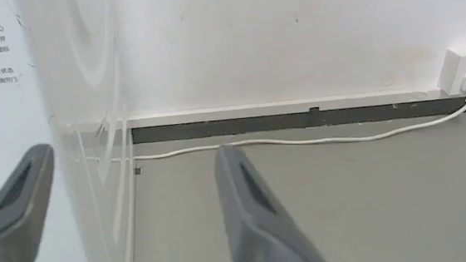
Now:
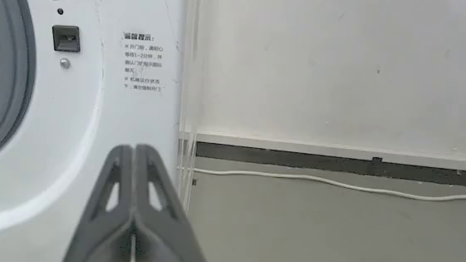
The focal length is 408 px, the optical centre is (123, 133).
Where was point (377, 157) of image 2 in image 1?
[314, 107]
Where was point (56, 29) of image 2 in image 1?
out of view
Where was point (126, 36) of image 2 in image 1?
out of view
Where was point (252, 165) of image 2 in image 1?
[194, 141]
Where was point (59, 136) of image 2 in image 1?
out of view
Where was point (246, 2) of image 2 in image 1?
out of view
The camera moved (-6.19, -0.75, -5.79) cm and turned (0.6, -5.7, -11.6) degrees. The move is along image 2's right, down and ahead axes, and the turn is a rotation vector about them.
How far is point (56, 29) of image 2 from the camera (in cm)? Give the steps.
Same point in image 1: out of view, so can't triangulate
Depth ≈ 33.3 cm
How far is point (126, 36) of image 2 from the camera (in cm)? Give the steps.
Same point in image 1: out of view, so can't triangulate
Depth ≈ 30.2 cm
